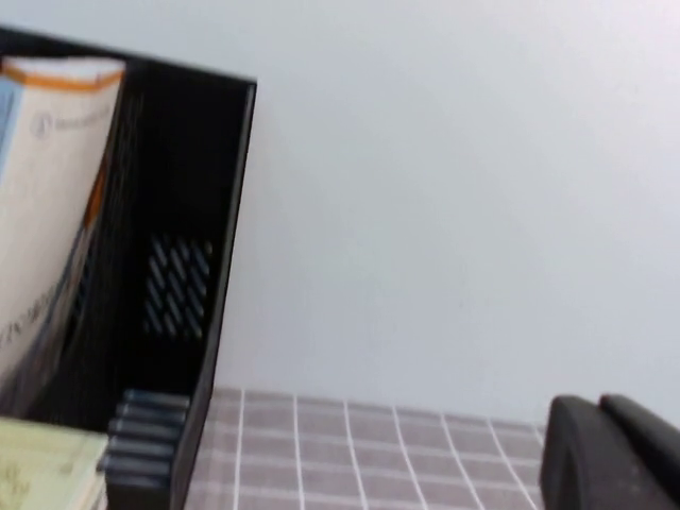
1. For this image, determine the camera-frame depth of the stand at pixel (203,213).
Its depth is about 0.510 m.
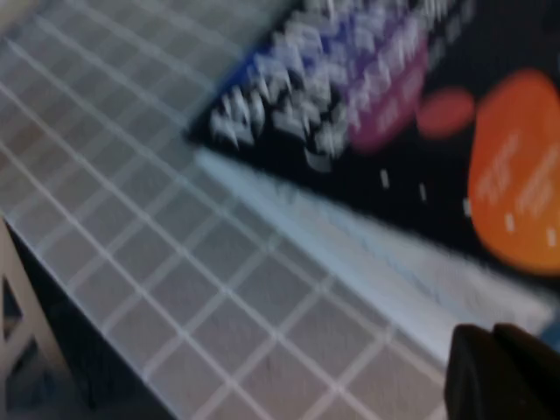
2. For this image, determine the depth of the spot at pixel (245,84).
Its depth is about 0.289 m.
